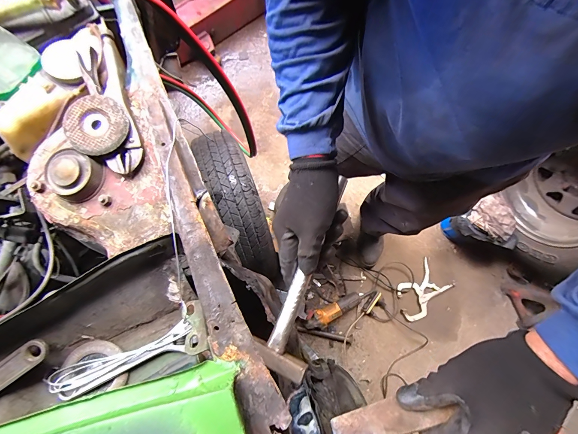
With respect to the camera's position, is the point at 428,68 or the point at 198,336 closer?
the point at 428,68

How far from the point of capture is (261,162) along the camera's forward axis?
1.421 meters

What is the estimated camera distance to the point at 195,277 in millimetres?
323

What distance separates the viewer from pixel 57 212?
38.4 centimetres

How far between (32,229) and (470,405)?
2.142 feet

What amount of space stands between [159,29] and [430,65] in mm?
783

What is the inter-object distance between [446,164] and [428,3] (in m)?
0.201

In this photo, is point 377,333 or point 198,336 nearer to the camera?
point 198,336

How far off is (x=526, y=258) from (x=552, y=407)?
1.310 meters

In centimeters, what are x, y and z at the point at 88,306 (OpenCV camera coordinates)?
(-27.2, 12.1, 37.6)

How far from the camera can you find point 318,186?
34.4 cm

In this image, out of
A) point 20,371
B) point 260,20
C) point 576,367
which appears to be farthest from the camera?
point 260,20

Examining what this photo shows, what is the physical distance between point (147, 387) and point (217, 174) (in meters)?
0.553

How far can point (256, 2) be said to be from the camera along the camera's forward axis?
1.645 meters

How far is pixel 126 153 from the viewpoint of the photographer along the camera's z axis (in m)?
0.381

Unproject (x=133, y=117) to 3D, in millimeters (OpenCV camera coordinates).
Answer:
(-224, -144, 399)

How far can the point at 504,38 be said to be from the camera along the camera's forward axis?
0.211 metres

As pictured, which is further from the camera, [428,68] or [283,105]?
[283,105]

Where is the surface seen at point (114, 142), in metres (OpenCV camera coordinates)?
(-0.235, -0.100, 0.373)

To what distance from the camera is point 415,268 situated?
1288mm

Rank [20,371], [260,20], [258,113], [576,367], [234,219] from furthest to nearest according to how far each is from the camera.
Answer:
[260,20]
[258,113]
[234,219]
[20,371]
[576,367]

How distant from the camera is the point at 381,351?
4.003 ft

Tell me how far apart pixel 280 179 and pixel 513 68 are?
1.200 metres
